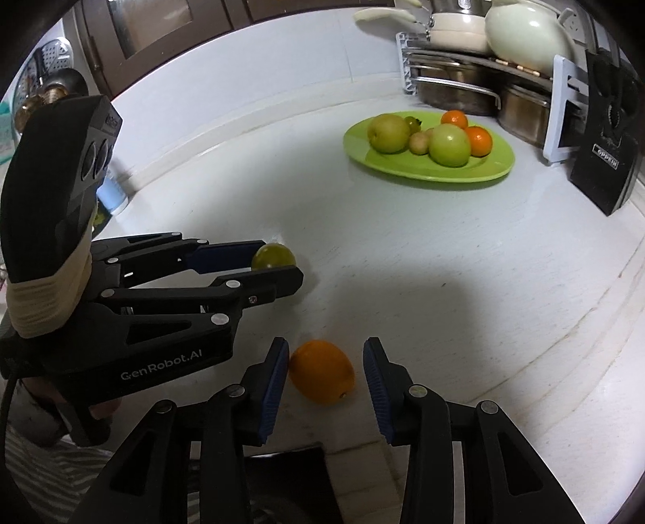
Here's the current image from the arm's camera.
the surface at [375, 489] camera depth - 9.1 centimeters
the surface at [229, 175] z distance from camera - 33.0 centimeters
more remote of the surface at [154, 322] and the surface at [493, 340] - The surface at [493, 340]
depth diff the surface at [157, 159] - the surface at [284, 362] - 33.2 centimeters
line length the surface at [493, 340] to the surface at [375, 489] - 10.9 centimeters
